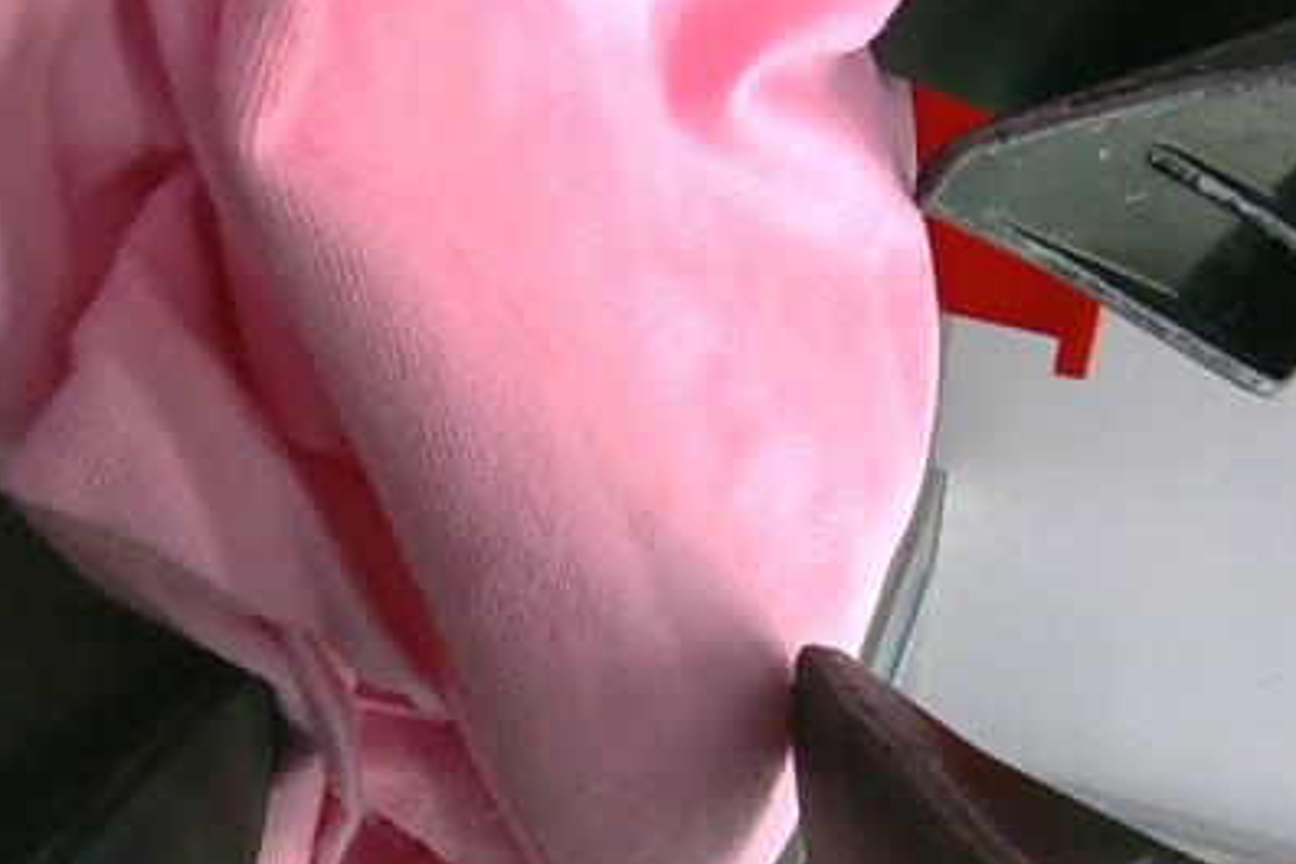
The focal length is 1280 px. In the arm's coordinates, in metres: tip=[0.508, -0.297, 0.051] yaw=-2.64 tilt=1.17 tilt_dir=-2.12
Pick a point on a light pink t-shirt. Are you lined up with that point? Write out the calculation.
Light pink t-shirt: pixel (535, 220)
Spot straight below the gripper: (522, 677)
Offset right in the picture ~ -0.009 m
Offset up in the picture ~ 0.055 m
Picture right, in the arm's axes = (cos(yaw), sin(yaw)) = (cos(-2.64), sin(-2.64)) = (-0.877, -0.481)
Picture up, in the arm's axes = (-sin(yaw), cos(yaw)) = (0.481, -0.877)
Move = offset right * picture right + offset up * picture up = -0.009 * (-0.877, -0.481) + 0.055 * (0.481, -0.877) = (0.034, -0.044) m
Goal = tip + move = (0.508, -0.297) + (0.034, -0.044) = (0.542, -0.341) m
Distance to move = sqrt(0.034**2 + (-0.044)**2) = 0.056 m
Lined up (within 0.02 m)? 0.056 >= 0.02, so no
